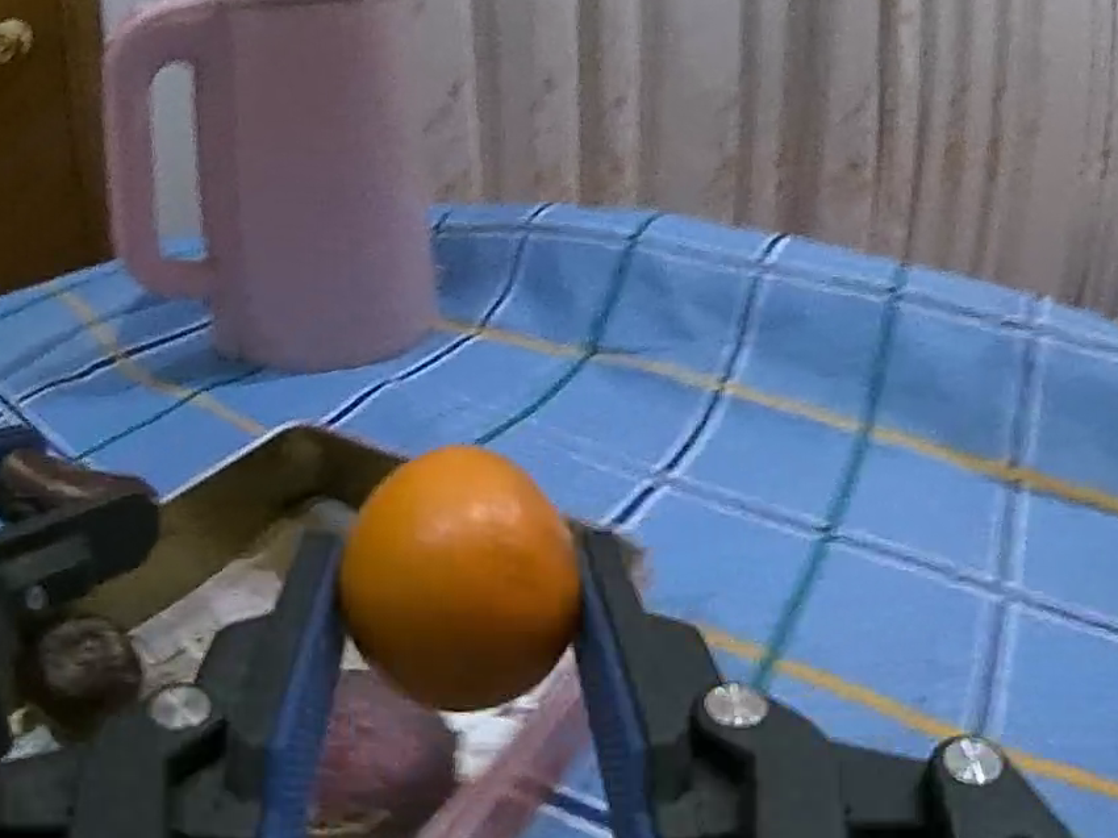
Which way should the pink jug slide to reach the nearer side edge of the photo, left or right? left
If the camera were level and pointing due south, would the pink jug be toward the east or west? east
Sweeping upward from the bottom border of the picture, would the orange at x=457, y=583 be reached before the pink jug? yes
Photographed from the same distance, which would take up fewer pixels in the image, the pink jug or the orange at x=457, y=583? the orange
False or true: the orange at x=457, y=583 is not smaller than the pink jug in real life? false
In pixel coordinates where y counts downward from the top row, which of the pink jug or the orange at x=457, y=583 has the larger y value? the orange
